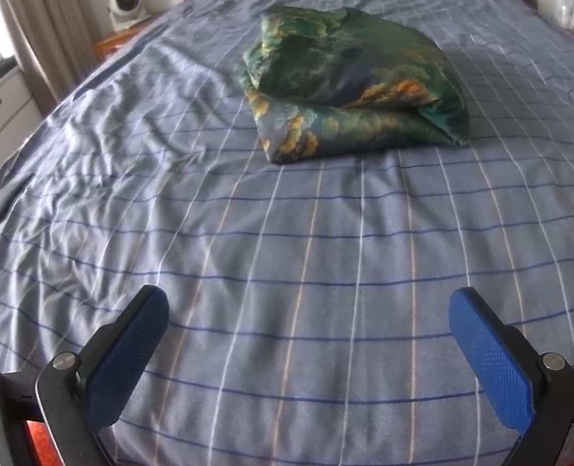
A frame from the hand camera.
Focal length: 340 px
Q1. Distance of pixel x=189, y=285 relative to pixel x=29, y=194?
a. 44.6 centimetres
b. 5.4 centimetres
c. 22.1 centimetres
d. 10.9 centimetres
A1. a

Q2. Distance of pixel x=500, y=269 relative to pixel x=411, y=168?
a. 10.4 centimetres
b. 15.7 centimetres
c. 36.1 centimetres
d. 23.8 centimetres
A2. b

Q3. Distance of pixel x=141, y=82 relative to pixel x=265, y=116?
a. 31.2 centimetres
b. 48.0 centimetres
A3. b

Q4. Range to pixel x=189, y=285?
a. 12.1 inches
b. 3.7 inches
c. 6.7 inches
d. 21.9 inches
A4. a

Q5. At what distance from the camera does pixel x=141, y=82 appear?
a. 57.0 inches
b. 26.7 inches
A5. b

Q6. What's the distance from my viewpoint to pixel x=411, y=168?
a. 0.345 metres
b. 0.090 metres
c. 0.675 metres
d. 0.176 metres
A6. a

